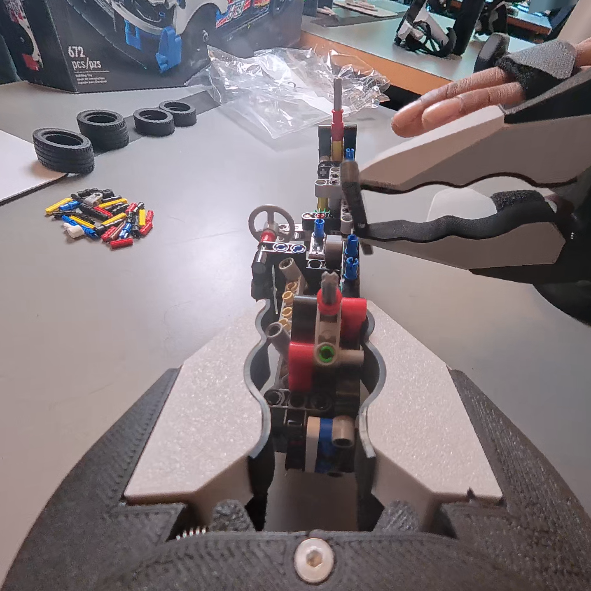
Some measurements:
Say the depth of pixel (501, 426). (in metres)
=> The depth is 0.071 m.
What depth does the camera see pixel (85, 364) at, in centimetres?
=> 19.8 cm, roughly.
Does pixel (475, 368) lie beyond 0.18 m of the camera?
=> yep
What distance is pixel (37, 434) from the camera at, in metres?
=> The depth is 0.167 m.
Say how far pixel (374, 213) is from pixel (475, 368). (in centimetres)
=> Around 20.5 cm.
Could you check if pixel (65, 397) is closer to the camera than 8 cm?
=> nope
